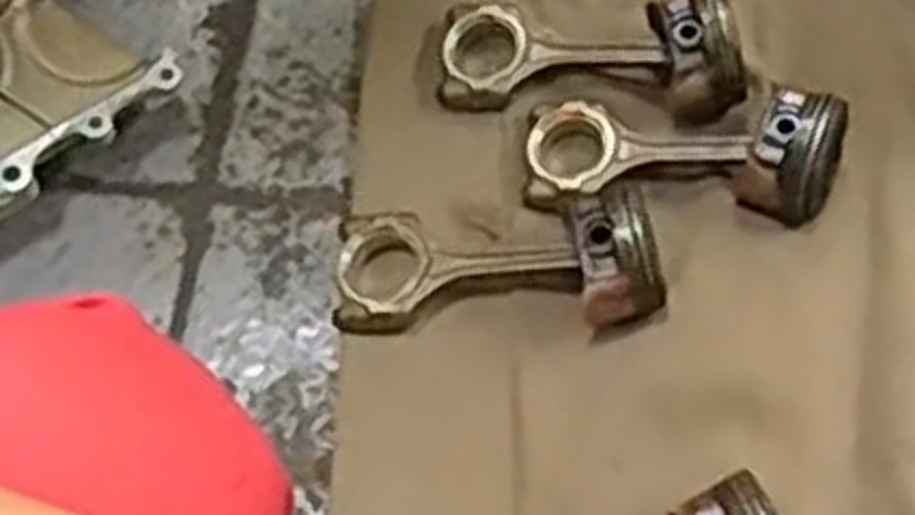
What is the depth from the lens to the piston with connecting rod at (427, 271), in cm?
77.6
